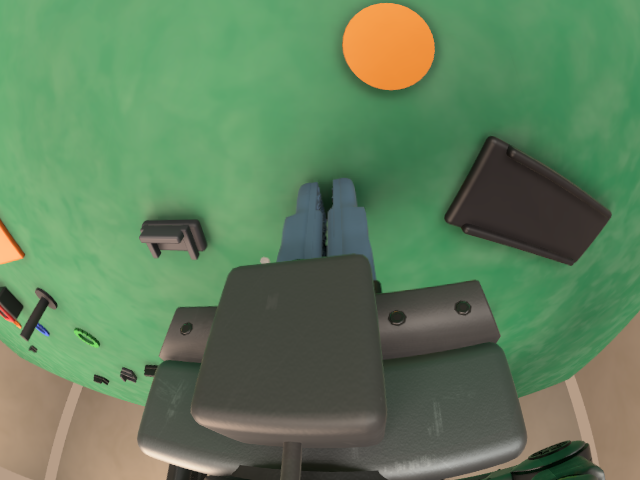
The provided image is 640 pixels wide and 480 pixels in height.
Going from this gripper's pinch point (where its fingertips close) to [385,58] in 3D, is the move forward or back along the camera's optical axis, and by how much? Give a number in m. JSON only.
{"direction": "back", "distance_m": 0.057}

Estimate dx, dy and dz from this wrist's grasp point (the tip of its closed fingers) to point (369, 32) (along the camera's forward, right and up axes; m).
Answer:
(-0.064, 0.015, 0.064)

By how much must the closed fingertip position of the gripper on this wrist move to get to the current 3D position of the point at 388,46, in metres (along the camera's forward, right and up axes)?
(-0.061, 0.023, 0.060)

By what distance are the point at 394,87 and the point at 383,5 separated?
3.8cm

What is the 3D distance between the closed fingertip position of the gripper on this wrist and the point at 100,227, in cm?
18.0

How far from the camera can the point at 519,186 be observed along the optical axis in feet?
0.438

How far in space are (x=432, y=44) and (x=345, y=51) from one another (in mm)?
38

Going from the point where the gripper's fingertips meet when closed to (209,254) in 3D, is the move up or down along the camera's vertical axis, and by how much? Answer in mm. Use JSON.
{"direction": "down", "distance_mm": 32}

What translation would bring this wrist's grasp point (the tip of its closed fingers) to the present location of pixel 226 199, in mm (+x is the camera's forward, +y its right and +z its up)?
(1, -60, 2)

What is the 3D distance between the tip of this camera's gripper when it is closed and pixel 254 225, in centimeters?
4.9

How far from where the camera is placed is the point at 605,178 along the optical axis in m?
0.128

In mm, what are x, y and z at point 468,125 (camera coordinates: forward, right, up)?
(122, 76, 59)

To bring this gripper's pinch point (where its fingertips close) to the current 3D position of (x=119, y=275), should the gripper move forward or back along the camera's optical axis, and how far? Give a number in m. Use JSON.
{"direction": "forward", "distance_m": 0.055}

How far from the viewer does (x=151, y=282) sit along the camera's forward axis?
21.4 centimetres

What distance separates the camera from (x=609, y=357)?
815 mm

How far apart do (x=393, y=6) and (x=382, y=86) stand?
1.47 inches

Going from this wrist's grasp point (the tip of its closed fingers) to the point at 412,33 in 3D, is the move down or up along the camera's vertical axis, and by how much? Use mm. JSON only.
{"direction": "up", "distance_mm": 65}

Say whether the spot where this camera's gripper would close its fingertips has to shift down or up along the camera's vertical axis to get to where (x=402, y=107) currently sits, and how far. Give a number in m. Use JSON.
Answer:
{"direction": "up", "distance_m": 0.041}

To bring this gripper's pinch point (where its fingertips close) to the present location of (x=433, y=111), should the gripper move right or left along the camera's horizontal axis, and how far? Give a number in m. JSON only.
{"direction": "right", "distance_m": 0.050}

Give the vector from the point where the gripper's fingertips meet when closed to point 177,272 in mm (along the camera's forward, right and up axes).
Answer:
(46, -119, -48)
